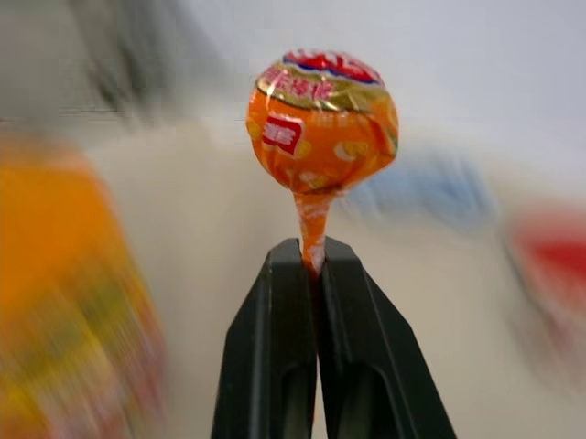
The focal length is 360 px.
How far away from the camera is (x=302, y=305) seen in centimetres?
6.6

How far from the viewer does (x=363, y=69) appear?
79 millimetres

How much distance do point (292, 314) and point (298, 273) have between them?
11mm

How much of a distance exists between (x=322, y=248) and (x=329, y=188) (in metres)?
0.014

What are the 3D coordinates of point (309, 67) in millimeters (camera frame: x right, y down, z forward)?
(5, -33, 78)

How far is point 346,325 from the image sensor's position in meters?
0.062

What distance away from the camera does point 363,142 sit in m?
0.073

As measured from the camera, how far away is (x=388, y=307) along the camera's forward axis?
0.222ft

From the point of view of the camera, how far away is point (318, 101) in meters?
0.073

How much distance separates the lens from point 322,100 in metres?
0.073

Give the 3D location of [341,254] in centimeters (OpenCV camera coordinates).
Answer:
(1.2, 0.8, 8.0)

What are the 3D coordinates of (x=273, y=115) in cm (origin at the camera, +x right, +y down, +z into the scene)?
(-0.3, -2.1, 7.5)

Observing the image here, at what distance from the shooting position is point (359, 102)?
2.89 inches

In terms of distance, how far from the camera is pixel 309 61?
0.258 ft
